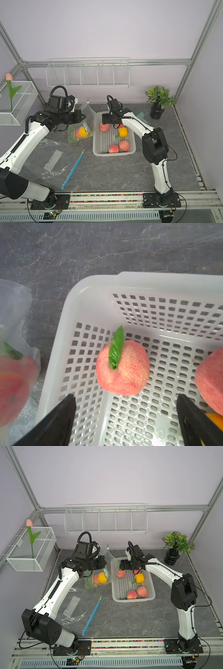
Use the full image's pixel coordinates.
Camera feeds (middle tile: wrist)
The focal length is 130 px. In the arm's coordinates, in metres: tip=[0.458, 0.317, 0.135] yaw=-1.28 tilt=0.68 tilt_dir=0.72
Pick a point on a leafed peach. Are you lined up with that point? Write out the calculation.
Leafed peach: at (125, 371)
Where the gripper would land, going straight down: (140, 385)
Offset right in the image ≈ -0.015 m
Offset up in the image ≈ 0.015 m
Image right, in the arm's axes = (cos(yaw), sin(yaw)) = (cos(-1.28), sin(-1.28)) = (0.287, -0.958)
Image up, in the arm's axes = (-sin(yaw), cos(yaw)) = (0.958, 0.287)
Move = offset right × image right + offset up × image up = -0.015 × (0.287, -0.958) + 0.015 × (0.958, 0.287) = (0.010, 0.019) m
Goal = tip + move = (0.458, 0.317) + (0.010, 0.019) = (0.468, 0.336) m
Distance to move = √(0.010² + 0.019²) = 0.021 m
Lined up (within 0.02 m)? 0.021 ≥ 0.02, so no
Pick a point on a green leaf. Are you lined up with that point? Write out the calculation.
Green leaf: at (116, 348)
Where the gripper would land, going straight down: (140, 385)
Offset right in the image ≈ -0.027 m
Offset up in the image ≈ 0.039 m
Image right, in the arm's axes = (cos(yaw), sin(yaw)) = (cos(-1.28), sin(-1.28)) = (0.287, -0.958)
Image up, in the arm's axes = (-sin(yaw), cos(yaw)) = (0.958, 0.287)
Move = offset right × image right + offset up × image up = -0.027 × (0.287, -0.958) + 0.039 × (0.958, 0.287) = (0.030, 0.037) m
Goal = tip + move = (0.458, 0.317) + (0.030, 0.037) = (0.488, 0.354) m
Distance to move = √(0.030² + 0.037²) = 0.048 m
Lined up (within 0.02 m)? 0.048 ≥ 0.02, so no
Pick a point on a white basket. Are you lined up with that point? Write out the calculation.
White basket: at (158, 278)
Where the gripper would land, going straight down: (140, 385)
Offset right in the image ≈ 0.026 m
Offset up in the image ≈ 0.095 m
Image right, in the arm's axes = (cos(yaw), sin(yaw)) = (cos(-1.28), sin(-1.28)) = (0.287, -0.958)
Image up, in the arm's axes = (-sin(yaw), cos(yaw)) = (0.958, 0.287)
Move = offset right × image right + offset up × image up = 0.026 × (0.287, -0.958) + 0.095 × (0.958, 0.287) = (0.098, 0.002) m
Goal = tip + move = (0.458, 0.317) + (0.098, 0.002) = (0.556, 0.319) m
Distance to move = √(0.098² + 0.002²) = 0.098 m
Lined up (within 0.02 m)? 0.098 ≥ 0.02, so no
